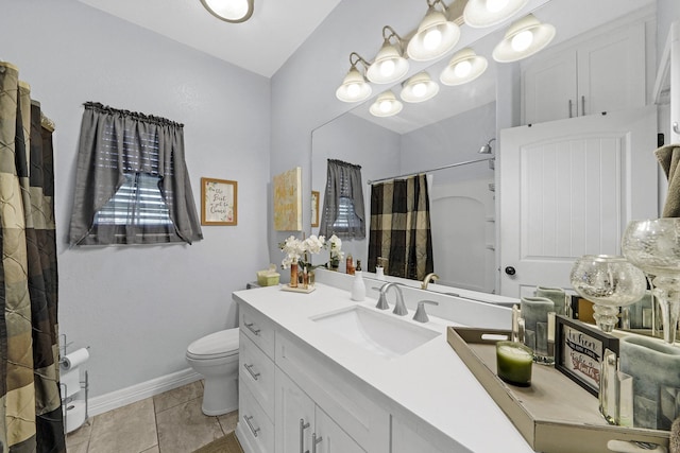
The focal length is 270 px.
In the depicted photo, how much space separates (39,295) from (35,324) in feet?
0.29

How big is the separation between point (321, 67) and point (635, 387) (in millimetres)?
2240

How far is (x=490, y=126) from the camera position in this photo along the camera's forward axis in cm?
110

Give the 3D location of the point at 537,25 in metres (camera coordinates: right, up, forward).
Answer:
(0.71, 0.72, 0.96)

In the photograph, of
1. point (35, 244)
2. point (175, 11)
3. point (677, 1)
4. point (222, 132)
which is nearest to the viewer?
point (677, 1)

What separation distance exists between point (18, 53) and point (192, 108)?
3.08 ft

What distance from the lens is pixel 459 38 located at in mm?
1223

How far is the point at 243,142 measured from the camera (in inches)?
98.0

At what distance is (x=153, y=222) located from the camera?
80.4 inches

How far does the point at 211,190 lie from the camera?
231cm

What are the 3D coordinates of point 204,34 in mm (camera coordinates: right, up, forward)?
(-1056, 1499, 2088)

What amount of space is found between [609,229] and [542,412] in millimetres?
637

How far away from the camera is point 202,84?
2277 mm

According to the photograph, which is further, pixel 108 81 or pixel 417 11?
pixel 108 81

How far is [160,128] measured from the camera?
205 cm

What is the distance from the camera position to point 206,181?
2.28 meters

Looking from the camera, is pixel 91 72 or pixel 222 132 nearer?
pixel 91 72

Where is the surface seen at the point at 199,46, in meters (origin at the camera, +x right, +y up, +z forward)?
(-1.16, 1.49, 2.21)

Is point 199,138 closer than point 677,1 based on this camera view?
No

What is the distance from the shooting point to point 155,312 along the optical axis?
206 centimetres

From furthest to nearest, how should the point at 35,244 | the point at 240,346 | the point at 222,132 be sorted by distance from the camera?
the point at 222,132, the point at 240,346, the point at 35,244

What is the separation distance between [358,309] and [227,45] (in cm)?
232

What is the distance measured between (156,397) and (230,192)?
1683 mm
